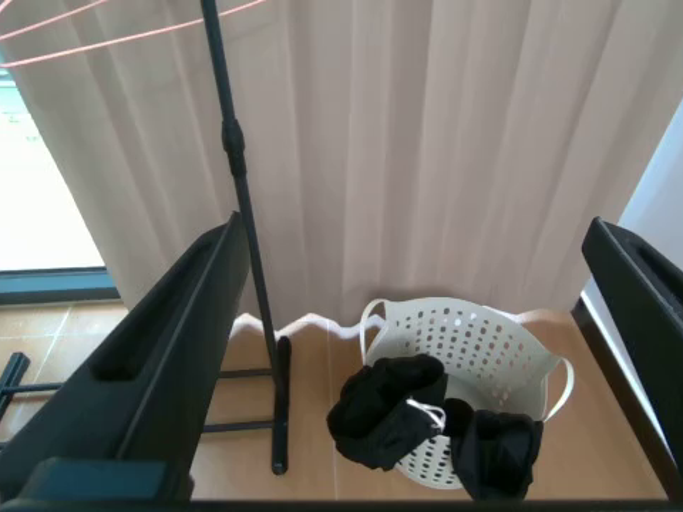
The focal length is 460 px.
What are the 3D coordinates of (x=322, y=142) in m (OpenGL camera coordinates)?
(-0.040, 0.254, -1.047)

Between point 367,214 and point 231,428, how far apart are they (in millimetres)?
674

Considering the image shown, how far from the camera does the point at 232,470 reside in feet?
3.917

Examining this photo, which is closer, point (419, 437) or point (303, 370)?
point (419, 437)

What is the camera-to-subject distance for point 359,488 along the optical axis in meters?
1.151

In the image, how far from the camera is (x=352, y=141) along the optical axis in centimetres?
102.9

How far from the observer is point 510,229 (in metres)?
1.249

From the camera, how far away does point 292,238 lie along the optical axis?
4.132 feet

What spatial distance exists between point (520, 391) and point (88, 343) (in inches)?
49.59

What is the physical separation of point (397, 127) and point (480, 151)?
20.8 centimetres

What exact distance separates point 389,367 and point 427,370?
0.081m

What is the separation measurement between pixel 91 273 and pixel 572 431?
157.4 centimetres

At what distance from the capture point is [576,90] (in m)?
0.965

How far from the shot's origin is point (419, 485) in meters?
1.151

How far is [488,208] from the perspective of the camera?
118.6cm

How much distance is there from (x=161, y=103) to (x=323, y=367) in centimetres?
84.0

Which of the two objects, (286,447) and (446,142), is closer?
(446,142)

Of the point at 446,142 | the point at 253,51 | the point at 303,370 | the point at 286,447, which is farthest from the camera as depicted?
the point at 303,370

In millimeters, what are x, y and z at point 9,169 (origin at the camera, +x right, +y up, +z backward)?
(-908, 237, -1351)

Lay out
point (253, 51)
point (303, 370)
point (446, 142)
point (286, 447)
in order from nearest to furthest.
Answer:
point (253, 51), point (446, 142), point (286, 447), point (303, 370)

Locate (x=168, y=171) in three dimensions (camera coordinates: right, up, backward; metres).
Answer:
(-0.383, 0.190, -1.073)

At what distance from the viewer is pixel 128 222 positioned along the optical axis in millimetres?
1180
